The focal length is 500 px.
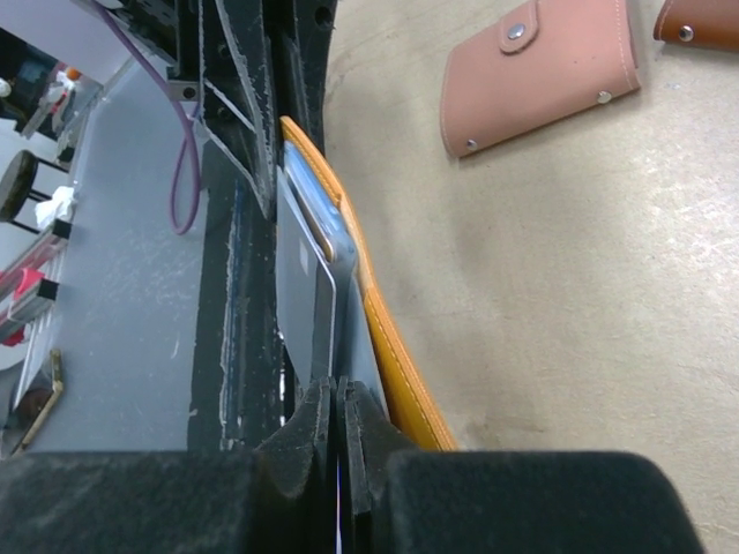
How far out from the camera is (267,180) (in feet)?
0.679

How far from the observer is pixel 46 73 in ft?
5.302

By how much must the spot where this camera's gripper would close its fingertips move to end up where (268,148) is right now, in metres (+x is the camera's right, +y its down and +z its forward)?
(-0.032, -0.090, 0.056)

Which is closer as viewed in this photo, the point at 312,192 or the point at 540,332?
the point at 312,192

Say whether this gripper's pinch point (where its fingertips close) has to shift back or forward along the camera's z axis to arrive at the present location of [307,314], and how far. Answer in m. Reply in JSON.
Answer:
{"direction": "forward", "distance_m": 0.023}

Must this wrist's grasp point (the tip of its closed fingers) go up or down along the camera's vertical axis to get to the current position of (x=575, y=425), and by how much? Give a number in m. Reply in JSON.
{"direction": "down", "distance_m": 0.028}

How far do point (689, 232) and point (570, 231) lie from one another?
5.1cm

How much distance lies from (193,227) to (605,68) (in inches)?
15.71

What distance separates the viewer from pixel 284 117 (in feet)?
0.677

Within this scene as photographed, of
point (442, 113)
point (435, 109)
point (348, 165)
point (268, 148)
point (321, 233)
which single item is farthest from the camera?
point (348, 165)

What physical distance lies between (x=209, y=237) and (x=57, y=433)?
33.1cm

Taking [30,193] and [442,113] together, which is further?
[30,193]

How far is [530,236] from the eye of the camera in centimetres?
26.8

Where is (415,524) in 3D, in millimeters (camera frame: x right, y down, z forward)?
(3, 16, 31)

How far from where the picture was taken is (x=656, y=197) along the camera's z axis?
9.17 inches

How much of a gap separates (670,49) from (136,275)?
0.536 m

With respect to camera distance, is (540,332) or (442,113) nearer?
(540,332)

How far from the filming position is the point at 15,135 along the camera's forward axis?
9.407 ft

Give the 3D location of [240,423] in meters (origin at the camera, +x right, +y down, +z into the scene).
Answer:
(-0.096, 0.109, 0.368)

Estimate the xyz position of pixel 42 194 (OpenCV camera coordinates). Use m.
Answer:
(-1.472, -0.371, 2.168)

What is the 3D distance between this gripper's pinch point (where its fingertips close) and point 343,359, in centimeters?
1.3

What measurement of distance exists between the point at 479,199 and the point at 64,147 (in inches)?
50.96

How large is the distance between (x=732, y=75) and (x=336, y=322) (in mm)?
216

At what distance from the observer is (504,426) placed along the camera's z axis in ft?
0.803

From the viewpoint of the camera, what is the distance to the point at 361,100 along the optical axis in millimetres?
403

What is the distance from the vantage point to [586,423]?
0.728ft

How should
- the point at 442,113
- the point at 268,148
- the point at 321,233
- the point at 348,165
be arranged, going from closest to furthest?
the point at 321,233
the point at 268,148
the point at 442,113
the point at 348,165
